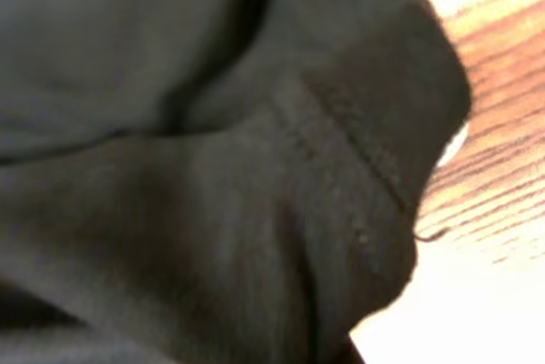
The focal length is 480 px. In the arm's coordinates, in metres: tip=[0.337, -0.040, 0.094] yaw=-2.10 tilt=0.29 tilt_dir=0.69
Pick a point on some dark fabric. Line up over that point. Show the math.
Dark fabric: at (150, 92)
Spot straight below the gripper: (369, 166)
Gap right in the image ≈ -0.090 m
Gap up in the image ≈ 0.026 m
Image right, in the arm's axes = (cos(yaw), sin(yaw)) = (cos(-2.10), sin(-2.10)) = (-0.505, -0.863)
Image up, in the arm's axes = (-sin(yaw), cos(yaw)) = (0.863, -0.505)
Move = gap right × image right + gap up × image up = -0.090 × (-0.505, -0.863) + 0.026 × (0.863, -0.505) = (0.068, 0.065) m
New position = tip + move = (0.337, -0.040) + (0.068, 0.065) = (0.405, 0.025) m
Length of the move = √(0.068² + 0.065²) = 0.094 m
Already lined up (within 0.02 m)? 0.094 ≥ 0.02, so no
